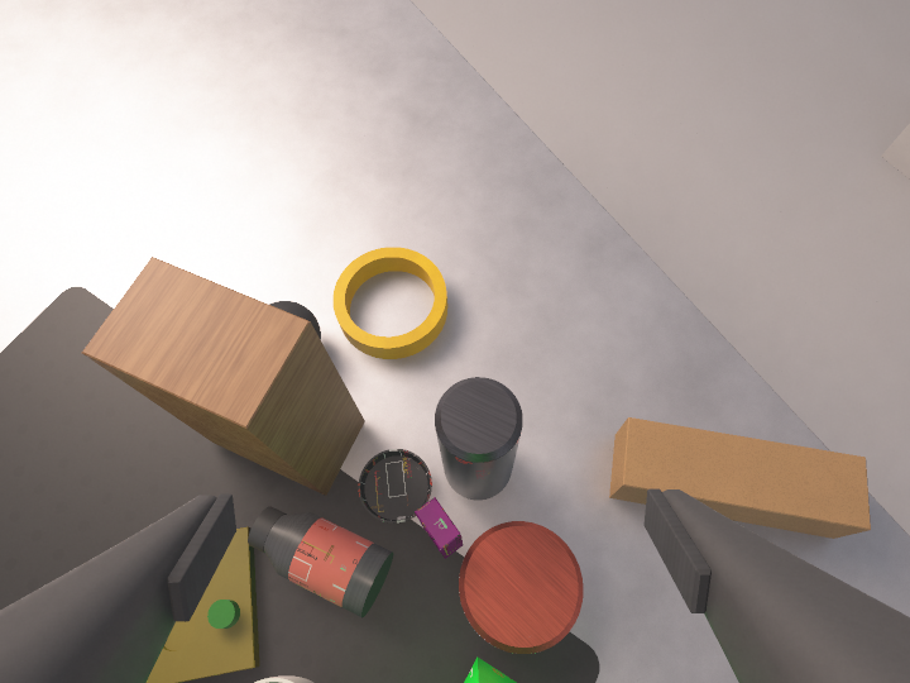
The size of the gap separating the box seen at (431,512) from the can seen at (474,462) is 19 mm.
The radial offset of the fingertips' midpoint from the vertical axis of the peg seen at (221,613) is 171 mm.
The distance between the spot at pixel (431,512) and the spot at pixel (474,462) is 70 mm.
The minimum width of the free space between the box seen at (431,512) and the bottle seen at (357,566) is 28 mm.
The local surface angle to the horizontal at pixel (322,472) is 90 degrees.
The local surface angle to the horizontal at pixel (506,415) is 0 degrees.
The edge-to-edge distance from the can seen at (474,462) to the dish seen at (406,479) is 11 mm.
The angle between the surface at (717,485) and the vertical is 90 degrees.
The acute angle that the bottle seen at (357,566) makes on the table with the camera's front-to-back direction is 62 degrees.
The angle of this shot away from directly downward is 24 degrees.
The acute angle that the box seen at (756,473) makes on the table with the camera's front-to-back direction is 75 degrees.
